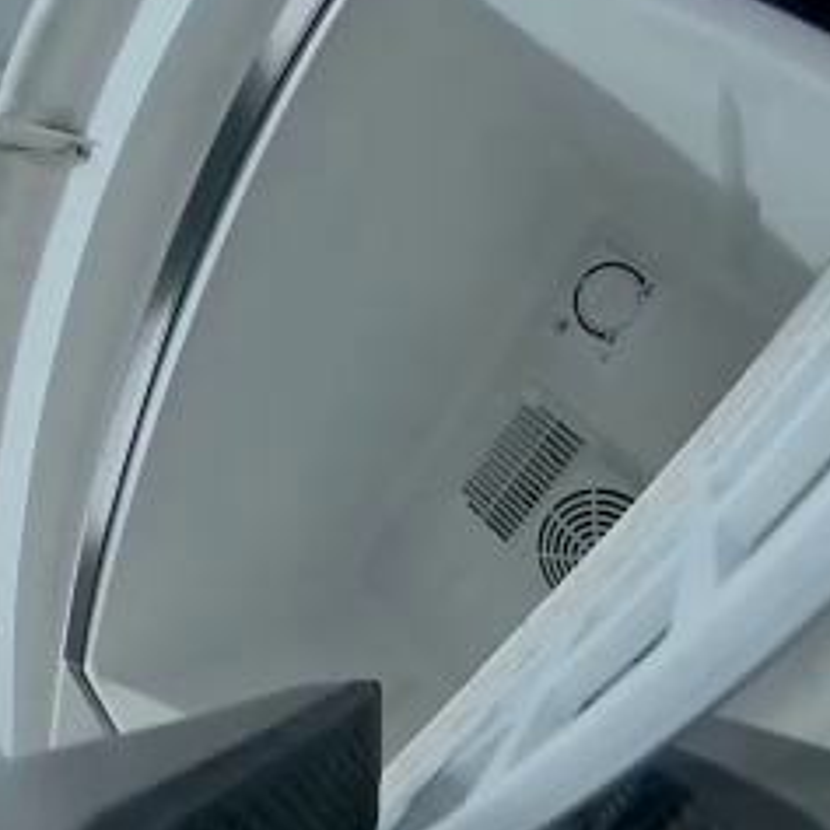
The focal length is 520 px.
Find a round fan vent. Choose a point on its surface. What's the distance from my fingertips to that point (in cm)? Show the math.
Where the fingertips would meet: pixel (434, 680), depth ≈ 10.7 cm
Round fan vent: pixel (579, 520), depth ≈ 30.5 cm
Ahead = object depth - fingertip depth = 30.5 - 10.7 = 19.8 cm
Right of the fingertips ≈ 7.4 cm
Down from the fingertips ≈ -0.1 cm
Straight-line distance = √(ahead² + right² + down²) = √(19.8² + 7.4² + (-0.1)²) = 21.1 cm
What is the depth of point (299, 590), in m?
0.348
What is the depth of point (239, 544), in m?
0.261
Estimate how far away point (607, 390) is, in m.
0.297
